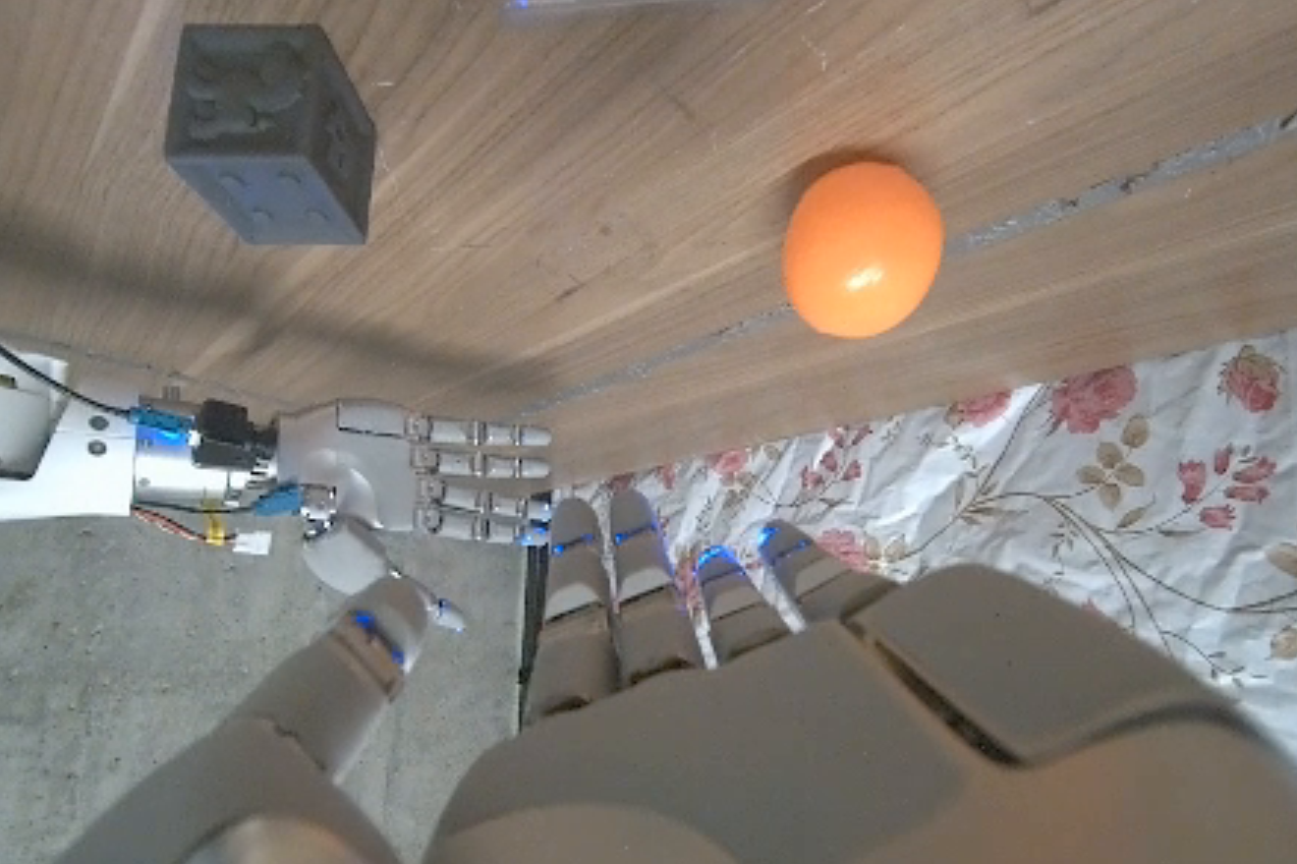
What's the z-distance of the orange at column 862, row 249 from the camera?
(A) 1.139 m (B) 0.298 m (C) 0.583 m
B
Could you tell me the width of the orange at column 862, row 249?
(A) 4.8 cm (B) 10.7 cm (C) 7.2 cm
C
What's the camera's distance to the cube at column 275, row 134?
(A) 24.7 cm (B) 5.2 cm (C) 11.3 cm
A
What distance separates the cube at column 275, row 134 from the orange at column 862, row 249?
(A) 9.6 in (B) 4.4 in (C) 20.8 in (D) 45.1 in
A
